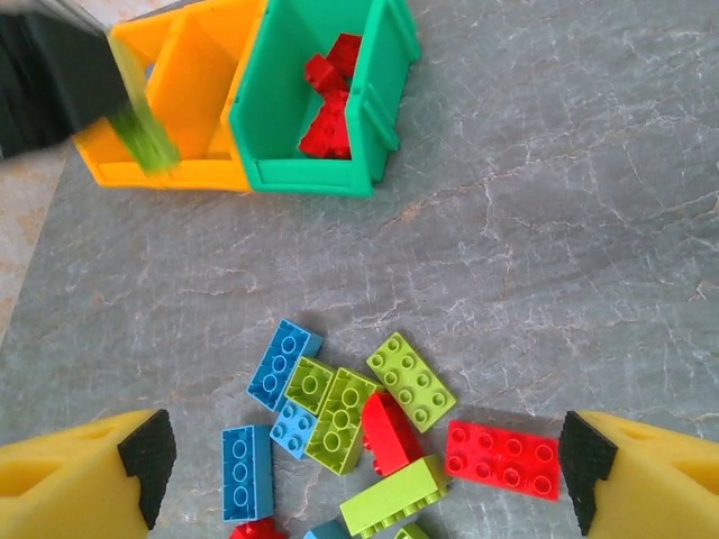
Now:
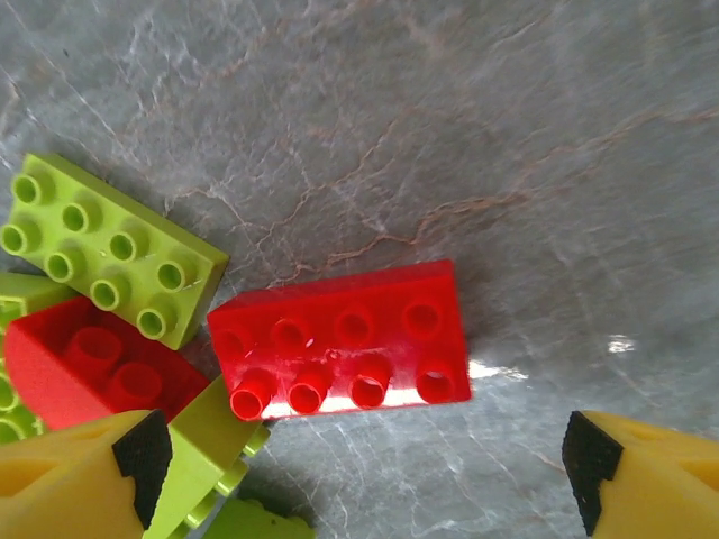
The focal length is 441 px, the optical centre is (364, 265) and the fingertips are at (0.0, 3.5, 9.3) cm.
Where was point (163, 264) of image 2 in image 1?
[436, 393]
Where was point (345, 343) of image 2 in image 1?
[506, 453]
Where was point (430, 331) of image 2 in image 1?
[546, 460]
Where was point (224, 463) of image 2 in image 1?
[437, 485]
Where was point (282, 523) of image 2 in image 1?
out of view
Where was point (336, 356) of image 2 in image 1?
[500, 458]
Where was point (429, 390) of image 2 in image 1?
[539, 488]
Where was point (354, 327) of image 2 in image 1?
[513, 447]
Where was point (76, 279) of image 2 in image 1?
[394, 385]
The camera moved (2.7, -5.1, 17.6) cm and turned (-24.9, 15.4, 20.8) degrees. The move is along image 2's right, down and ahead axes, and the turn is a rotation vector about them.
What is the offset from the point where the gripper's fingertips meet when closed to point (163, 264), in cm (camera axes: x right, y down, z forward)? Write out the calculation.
In image 1: (436, 393)
Lens distortion: small
With the camera's turn undone = (436, 393) rotated by (24.9, -15.4, -20.8) degrees = (322, 189)
Parallax in x = 322 − 163 = 159 px
Pixels from centre = 322 − 364 = -42 px
Depth = (focal length × move right − pixels from centre × move ahead) / parallax = (441 × 2.7 − (-42) × 17.6) / 159 = (1190.7 − (-739.2)) / 159 = 1929.9 / 159 = 12.1 cm
Right of the camera = (x − centre x) × depth / focal length = (163 − 364) × 12.1 / 441 = -5.5 cm
Down from the camera = (y − centre y) × depth / focal length = (264 − 265) × 12.1 / 441 = 0.0 cm
Offset = (right, down, depth) − fingertips = (-5.5, 0.0, 12.1) − (0.0, 3.5, 9.3) = (-5.5, -3.5, 2.8) cm
Is that point where the fingertips would close? no
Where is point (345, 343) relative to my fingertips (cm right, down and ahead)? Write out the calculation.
In image 1: (506, 453)
Lens distortion: small
With the camera's turn undone = (506, 453) rotated by (24.9, -15.4, -20.8) degrees = (397, 215)
Parallax in y = 215 − 343 = -128 px
Pixels from centre = 215 − 265 = -50 px
Depth = (focal length × move down − pixels from centre × move ahead) / parallax = (441 × (-5.1) − (-50) × 17.6) / (-128) = (-2249.1 − (-880)) / (-128) = -1369.1 / (-128) = 10.7 cm
Right of the camera = (x − centre x) × depth / focal length = (345 − 364) × 10.7 / 441 = -0.5 cm
Down from the camera = (y − centre y) × depth / focal length = (343 − 265) × 10.7 / 441 = 1.9 cm
Offset = (right, down, depth) − fingertips = (-0.5, 1.9, 10.7) − (0.0, 3.5, 9.3) = (-0.5, -1.6, 1.4) cm
Is that point where the fingertips would close? no
